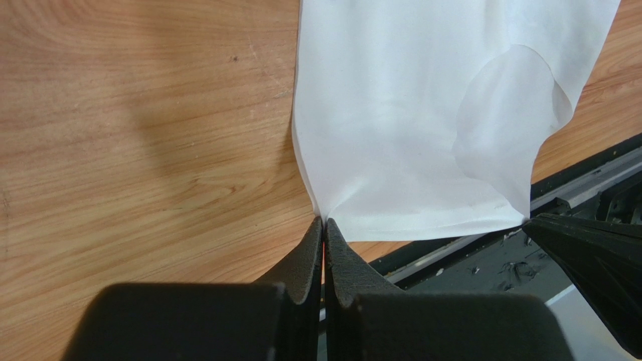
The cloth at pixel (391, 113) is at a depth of 18.3 cm.
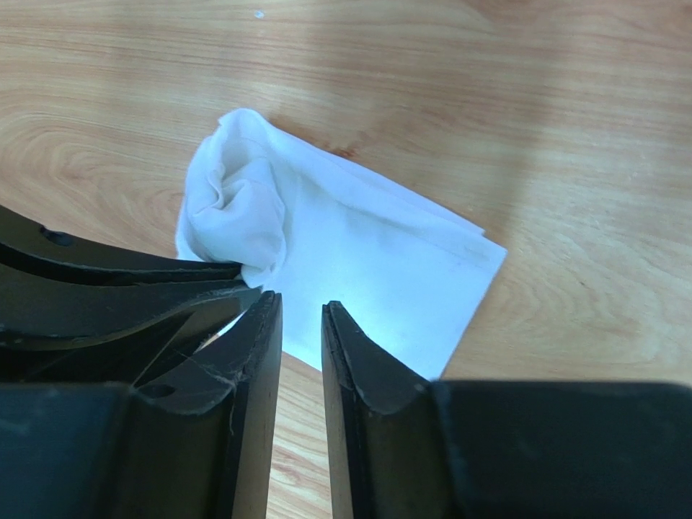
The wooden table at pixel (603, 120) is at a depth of 14.3 cm.
